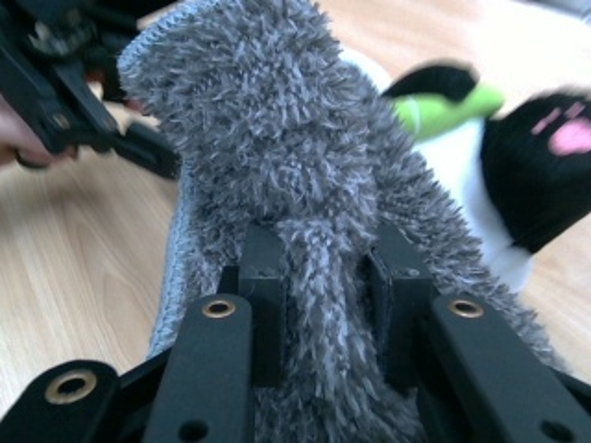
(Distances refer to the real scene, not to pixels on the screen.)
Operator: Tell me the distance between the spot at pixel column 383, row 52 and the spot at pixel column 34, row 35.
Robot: The 3D distance between the spot at pixel column 383, row 52 and the spot at pixel column 34, row 35 comes to 29.6 cm.
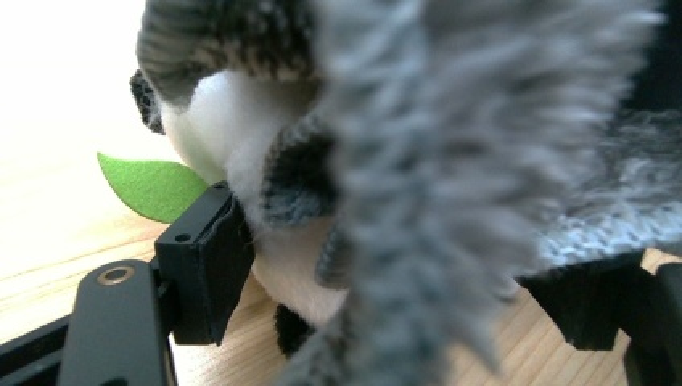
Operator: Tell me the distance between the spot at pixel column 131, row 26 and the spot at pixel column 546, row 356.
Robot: The 3D distance between the spot at pixel column 131, row 26 and the spot at pixel column 546, row 356 comes to 31.7 cm.
